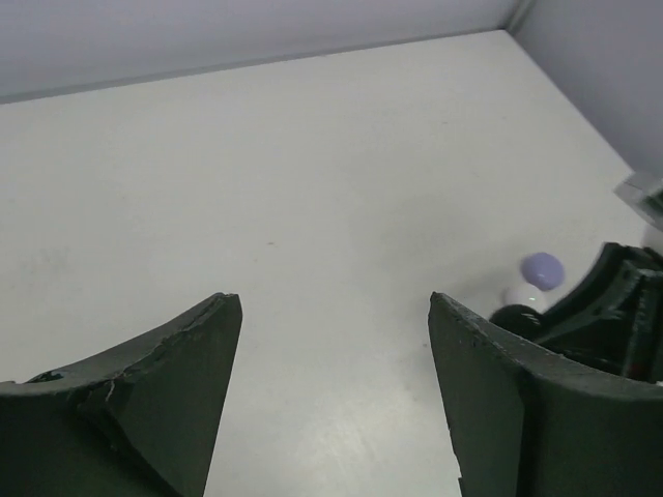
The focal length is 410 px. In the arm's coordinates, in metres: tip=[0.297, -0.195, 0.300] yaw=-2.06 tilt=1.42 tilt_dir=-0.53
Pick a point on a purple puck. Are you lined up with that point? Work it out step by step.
Purple puck: at (542, 269)
Where the gripper would land if lowered vertically: (270, 417)
Gap right in the picture ~ 0.321 m
Gap up in the picture ~ 0.182 m
Picture right, in the arm's axes = (cos(yaw), sin(yaw)) = (cos(-2.06), sin(-2.06)) = (-0.470, -0.883)
Picture up, in the arm's axes = (-sin(yaw), cos(yaw)) = (0.883, -0.470)
Move = gap right * picture right + gap up * picture up = 0.321 * (-0.470, -0.883) + 0.182 * (0.883, -0.470) = (0.010, -0.369) m
Goal = tip + move = (0.297, -0.195) + (0.010, -0.369) = (0.307, -0.564) m
Distance to move = sqrt(0.010**2 + (-0.369)**2) = 0.369 m
Lined up (within 0.02 m)? 0.369 >= 0.02, so no
